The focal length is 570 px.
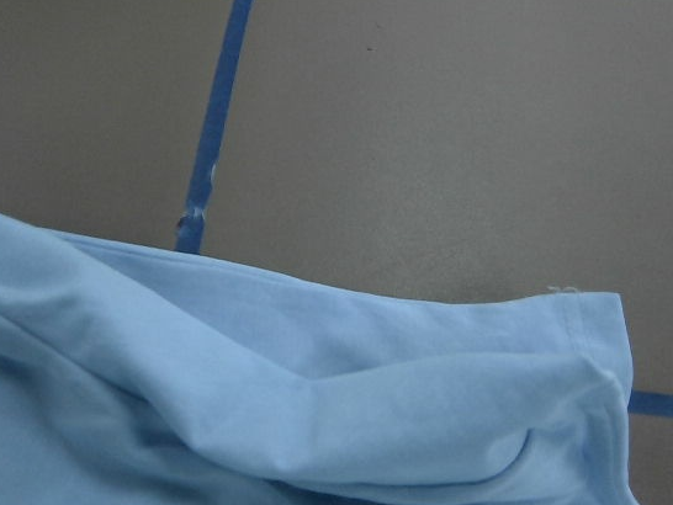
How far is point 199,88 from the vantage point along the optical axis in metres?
0.29

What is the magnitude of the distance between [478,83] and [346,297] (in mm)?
162

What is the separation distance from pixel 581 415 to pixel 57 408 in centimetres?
18.6

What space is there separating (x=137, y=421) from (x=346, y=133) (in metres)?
0.17

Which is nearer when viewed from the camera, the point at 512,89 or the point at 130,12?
the point at 130,12

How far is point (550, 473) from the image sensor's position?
0.21m

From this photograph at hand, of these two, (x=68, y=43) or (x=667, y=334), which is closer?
(x=667, y=334)

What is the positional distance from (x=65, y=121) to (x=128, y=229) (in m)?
0.07

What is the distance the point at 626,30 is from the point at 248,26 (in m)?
0.25

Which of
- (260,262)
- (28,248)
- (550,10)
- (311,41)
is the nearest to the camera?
(28,248)

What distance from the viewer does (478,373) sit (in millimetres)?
186

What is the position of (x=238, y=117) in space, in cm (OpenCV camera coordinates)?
(-4.8, -6.7, 28.2)

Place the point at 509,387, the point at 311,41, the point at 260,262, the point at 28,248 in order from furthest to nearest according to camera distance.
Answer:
the point at 311,41 > the point at 260,262 > the point at 28,248 > the point at 509,387

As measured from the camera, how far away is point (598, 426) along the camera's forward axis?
0.703ft

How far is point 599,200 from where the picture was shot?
29.5 centimetres

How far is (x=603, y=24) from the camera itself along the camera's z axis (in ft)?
1.22

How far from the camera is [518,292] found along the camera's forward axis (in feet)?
0.85

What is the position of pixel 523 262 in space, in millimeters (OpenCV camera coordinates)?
(87, 5, 267)

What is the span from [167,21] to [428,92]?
0.15 m

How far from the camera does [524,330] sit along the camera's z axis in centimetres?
24.3

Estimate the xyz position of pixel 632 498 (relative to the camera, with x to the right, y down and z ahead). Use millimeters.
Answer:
(113, 93, 215)

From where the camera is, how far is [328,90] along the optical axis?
0.30m

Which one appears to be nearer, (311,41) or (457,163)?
(457,163)
